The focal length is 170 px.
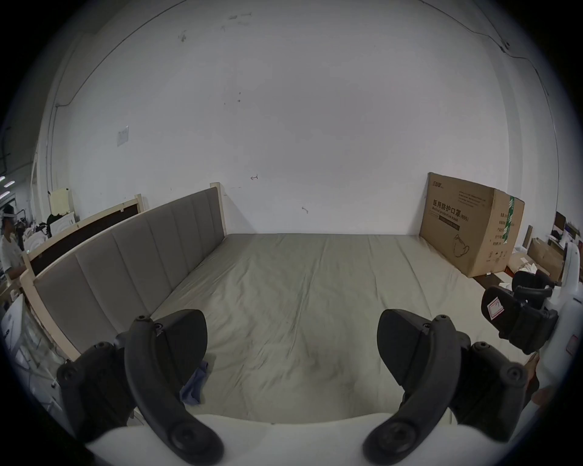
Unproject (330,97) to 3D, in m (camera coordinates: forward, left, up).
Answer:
(0.842, -0.239, 0.851)

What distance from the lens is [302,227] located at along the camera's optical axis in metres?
1.187

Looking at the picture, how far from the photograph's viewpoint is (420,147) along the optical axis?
35.07 inches

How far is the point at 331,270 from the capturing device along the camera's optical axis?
768 mm

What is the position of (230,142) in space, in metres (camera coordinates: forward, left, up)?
(0.998, 0.404, 0.607)

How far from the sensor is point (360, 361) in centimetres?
35.6

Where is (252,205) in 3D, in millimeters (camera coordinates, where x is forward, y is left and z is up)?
(1155, 270, 192)

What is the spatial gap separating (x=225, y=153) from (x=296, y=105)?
56.3 cm

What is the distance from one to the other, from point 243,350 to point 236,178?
101.1 cm

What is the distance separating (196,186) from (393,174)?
140.3 cm

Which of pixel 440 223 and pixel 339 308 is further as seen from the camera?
pixel 440 223

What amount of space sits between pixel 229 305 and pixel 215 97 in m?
1.271

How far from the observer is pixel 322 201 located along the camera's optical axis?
43.74 inches

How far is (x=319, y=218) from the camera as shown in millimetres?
1157

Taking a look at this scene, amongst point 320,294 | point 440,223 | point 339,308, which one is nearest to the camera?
point 339,308

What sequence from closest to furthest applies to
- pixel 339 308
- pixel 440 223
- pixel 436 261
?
pixel 339 308, pixel 436 261, pixel 440 223

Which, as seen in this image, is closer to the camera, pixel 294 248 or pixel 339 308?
pixel 339 308

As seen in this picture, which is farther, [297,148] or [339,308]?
[297,148]

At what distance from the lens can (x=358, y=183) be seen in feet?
3.425

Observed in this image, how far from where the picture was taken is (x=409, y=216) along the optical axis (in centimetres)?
109.3

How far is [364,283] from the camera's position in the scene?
0.662m

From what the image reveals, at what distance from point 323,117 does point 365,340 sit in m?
1.140

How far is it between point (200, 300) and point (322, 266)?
55.5cm
